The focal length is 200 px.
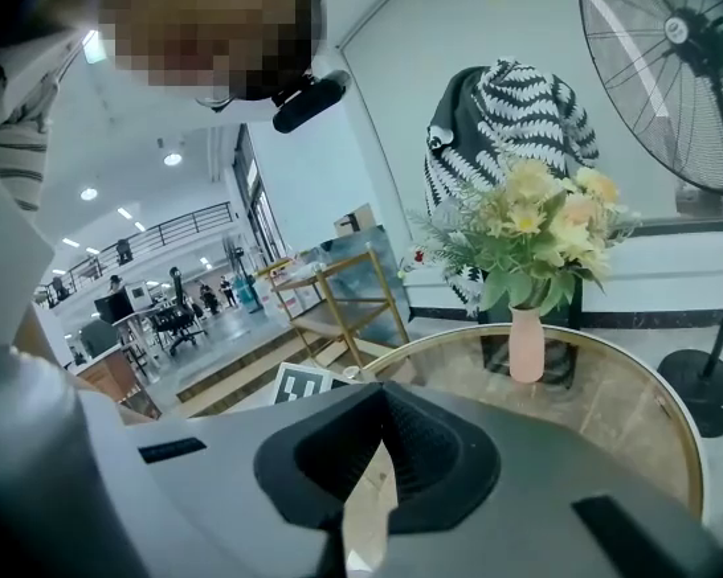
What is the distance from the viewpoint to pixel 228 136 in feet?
12.374

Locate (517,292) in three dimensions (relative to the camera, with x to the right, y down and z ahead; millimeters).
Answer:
(151, 5, 162)

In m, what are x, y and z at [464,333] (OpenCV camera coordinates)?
(0.248, 0.112, 0.443)

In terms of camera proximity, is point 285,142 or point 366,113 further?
point 285,142

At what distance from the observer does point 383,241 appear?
1.410 meters

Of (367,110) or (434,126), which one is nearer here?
(434,126)

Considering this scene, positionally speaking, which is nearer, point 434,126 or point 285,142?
point 434,126

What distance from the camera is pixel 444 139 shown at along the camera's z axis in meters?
0.502

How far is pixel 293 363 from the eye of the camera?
59.58 inches

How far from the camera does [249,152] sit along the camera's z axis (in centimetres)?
363.5

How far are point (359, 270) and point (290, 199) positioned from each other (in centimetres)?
179.5

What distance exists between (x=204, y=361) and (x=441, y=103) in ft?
8.378

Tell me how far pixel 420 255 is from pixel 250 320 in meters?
2.366

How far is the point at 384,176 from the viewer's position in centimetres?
140.4

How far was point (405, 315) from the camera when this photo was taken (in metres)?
1.534

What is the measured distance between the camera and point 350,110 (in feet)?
4.077

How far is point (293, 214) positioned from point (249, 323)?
152.0cm
